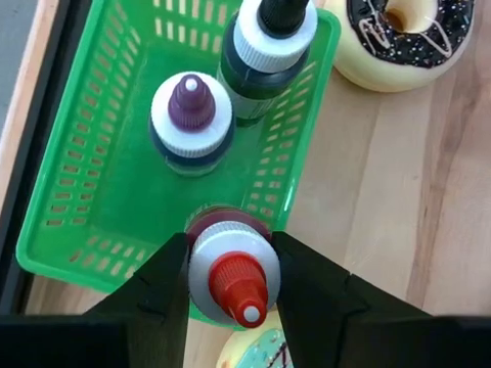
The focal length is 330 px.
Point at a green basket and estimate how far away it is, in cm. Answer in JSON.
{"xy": [113, 202], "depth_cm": 20.3}
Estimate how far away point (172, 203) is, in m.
0.204
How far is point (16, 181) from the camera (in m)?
0.188
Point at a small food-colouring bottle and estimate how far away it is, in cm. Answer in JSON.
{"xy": [272, 27], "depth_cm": 10.6}
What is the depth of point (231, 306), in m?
0.077
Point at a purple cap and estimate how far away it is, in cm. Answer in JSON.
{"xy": [192, 107], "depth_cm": 12.6}
